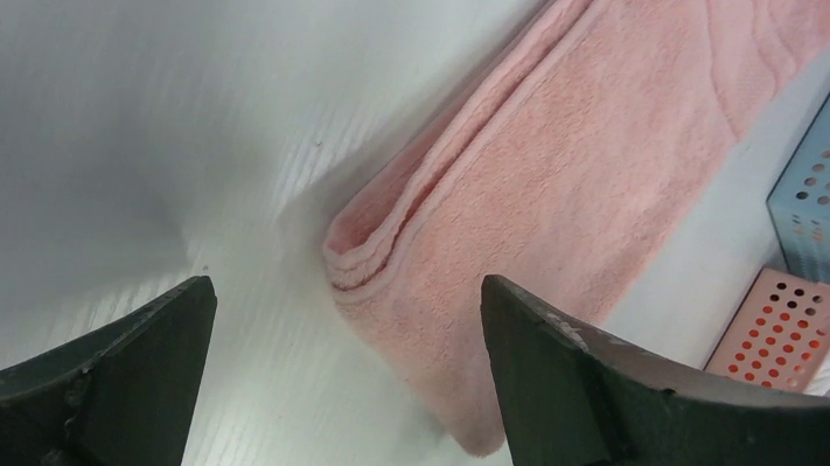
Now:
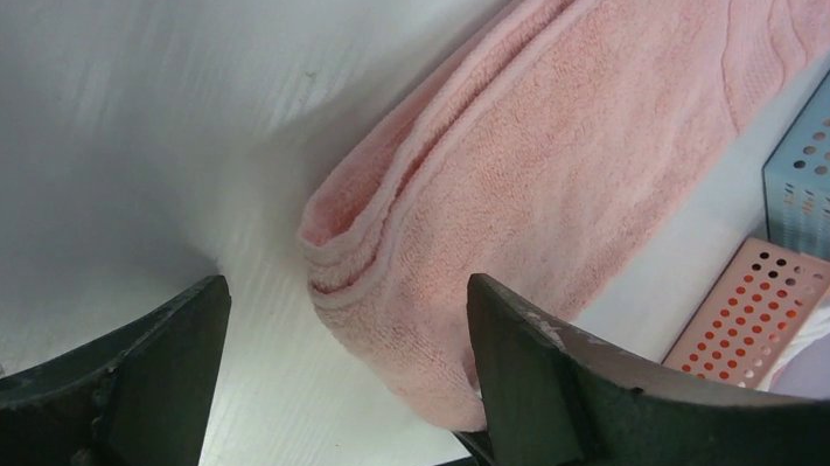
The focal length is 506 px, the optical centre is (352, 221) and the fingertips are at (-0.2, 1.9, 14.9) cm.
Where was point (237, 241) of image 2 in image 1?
[262, 278]
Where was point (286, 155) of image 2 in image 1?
[300, 212]
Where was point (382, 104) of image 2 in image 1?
[381, 163]
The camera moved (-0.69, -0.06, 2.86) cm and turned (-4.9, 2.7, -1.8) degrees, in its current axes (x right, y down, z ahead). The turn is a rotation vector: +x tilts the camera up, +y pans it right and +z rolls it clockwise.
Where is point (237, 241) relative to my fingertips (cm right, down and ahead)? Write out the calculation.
Match in image 1: (262, 278)
Lens distortion: small
Without the rotation = (262, 278) rotated by (4.9, -2.7, 1.8) degrees = (237, 232)
Disparity in y = 232 − 241 = -9 px, too small to triangulate
Depth ≈ 14.7 cm
Right of the camera = (x − centre x) × depth ÷ focal length = (237 − 352) × 14.7 ÷ 506 = -3.3 cm
Down from the camera = (y − centre y) × depth ÷ focal length = (241 − 221) × 14.7 ÷ 506 = 0.6 cm
Offset = (right, down, depth) − fingertips = (-3.3, 0.6, 14.7) − (-0.2, 1.9, 14.9) = (-3.1, -1.3, -0.2) cm
Is that point where the fingertips would close? maybe
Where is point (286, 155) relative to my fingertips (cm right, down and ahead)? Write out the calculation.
Match in image 1: (300, 212)
Lens distortion: small, but the point shifts too little to triangulate reliably
Depth ≈ 14.4 cm
Right of the camera = (x − centre x) × depth ÷ focal length = (286 − 352) × 14.4 ÷ 506 = -1.9 cm
Down from the camera = (y − centre y) × depth ÷ focal length = (155 − 221) × 14.4 ÷ 506 = -1.9 cm
Offset = (right, down, depth) − fingertips = (-1.9, -1.9, 14.4) − (-0.2, 1.9, 14.9) = (-1.7, -3.8, -0.5) cm
Is that point where the fingertips would close? no
